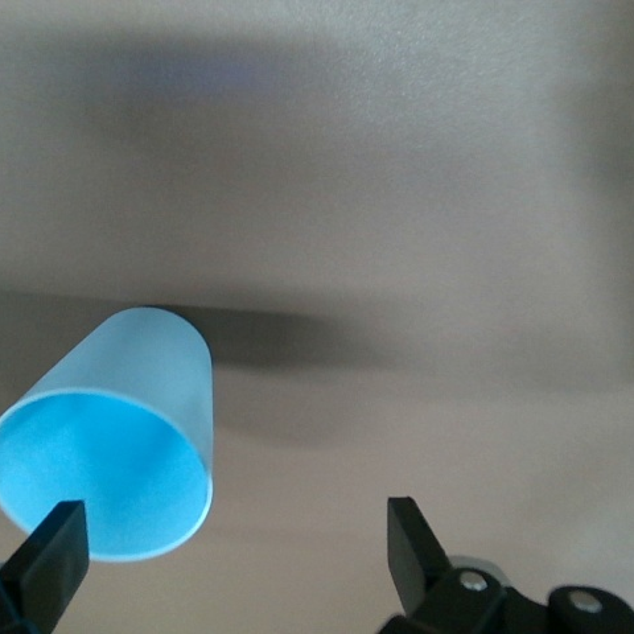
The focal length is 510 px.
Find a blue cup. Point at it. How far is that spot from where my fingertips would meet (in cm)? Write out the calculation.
Where the fingertips would meet: at (239, 505), depth ~ 16.4 cm
Blue cup: at (103, 455), depth ~ 22.1 cm
Ahead = object depth - fingertip depth = 22.1 - 16.4 = 5.7 cm
Right of the fingertips ~ -6.2 cm
Down from the fingertips ~ -0.1 cm
Straight-line distance = sqrt(ahead**2 + right**2 + down**2) = sqrt(5.7**2 + (-6.2)**2 + (-0.1)**2) = 8.4 cm
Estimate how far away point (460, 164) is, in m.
0.201
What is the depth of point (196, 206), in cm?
21.1
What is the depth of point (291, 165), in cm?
20.3
